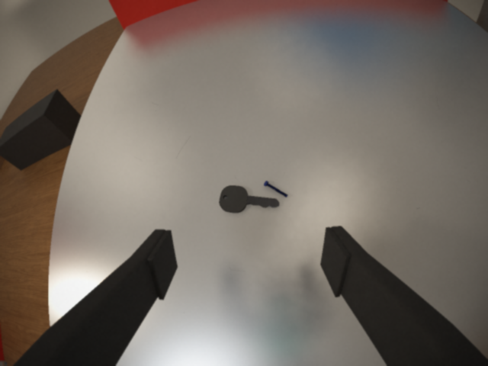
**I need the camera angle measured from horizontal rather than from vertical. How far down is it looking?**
62°

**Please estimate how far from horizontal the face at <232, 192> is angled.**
0°

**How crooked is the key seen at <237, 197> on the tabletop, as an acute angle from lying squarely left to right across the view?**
11°

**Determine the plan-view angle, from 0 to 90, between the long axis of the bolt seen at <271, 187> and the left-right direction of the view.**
38°

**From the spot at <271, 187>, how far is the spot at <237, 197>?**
3 cm

